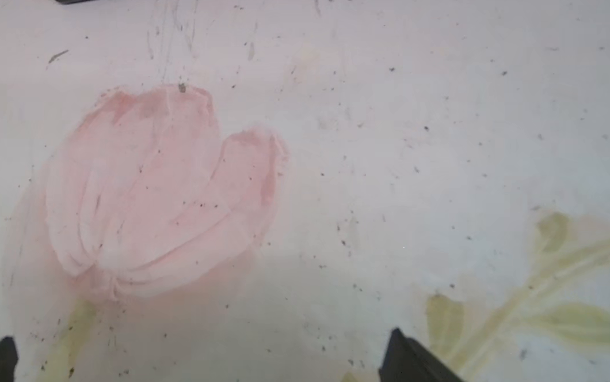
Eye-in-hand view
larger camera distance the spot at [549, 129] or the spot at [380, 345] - the spot at [549, 129]
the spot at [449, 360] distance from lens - 15.4 centimeters
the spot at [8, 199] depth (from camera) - 15.5 centimeters
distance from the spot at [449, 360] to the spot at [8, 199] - 18.8 centimeters
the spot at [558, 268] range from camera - 17.4 centimeters
